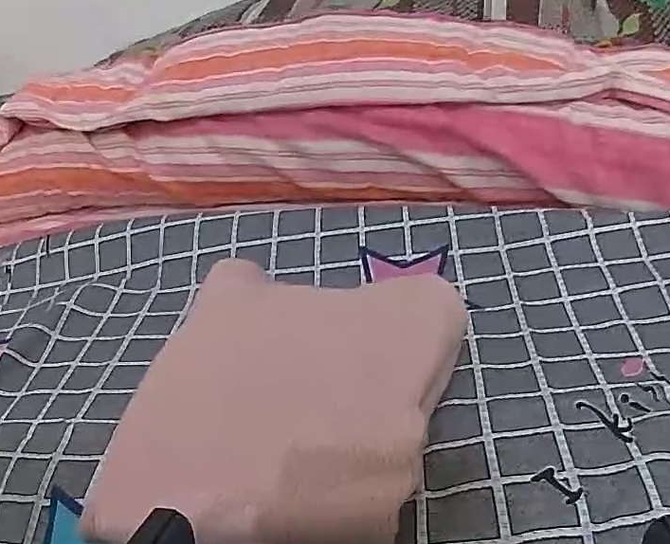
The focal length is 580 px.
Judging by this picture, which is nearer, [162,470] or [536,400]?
[162,470]

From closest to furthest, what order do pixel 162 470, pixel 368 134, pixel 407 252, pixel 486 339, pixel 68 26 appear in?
pixel 162 470, pixel 486 339, pixel 407 252, pixel 368 134, pixel 68 26

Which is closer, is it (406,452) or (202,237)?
(406,452)

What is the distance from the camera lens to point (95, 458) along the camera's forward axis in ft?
1.205

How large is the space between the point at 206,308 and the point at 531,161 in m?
0.334

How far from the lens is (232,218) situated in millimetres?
600

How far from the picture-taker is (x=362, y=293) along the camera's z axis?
43.0 cm

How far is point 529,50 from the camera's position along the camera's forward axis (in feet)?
1.922

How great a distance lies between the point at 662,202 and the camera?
51.3 cm

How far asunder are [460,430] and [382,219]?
0.879 feet

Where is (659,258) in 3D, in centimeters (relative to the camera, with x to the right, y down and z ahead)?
(28.7, -2.0, 46.6)

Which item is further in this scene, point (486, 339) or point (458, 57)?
point (458, 57)

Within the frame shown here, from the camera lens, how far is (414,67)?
578mm

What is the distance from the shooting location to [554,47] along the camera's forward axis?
1.943 feet

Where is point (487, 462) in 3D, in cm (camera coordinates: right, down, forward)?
(8.6, 10.8, 31.1)

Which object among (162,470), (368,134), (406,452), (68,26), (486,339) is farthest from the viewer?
(68,26)

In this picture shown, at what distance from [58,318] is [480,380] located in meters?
0.403

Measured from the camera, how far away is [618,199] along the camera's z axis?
0.528 metres

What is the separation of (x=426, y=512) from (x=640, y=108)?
455 mm

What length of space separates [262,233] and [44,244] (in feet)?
0.932

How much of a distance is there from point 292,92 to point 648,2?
43.0 cm

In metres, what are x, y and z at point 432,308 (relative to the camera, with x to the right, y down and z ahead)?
(0.064, 0.024, 0.379)

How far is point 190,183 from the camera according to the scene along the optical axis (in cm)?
67.1
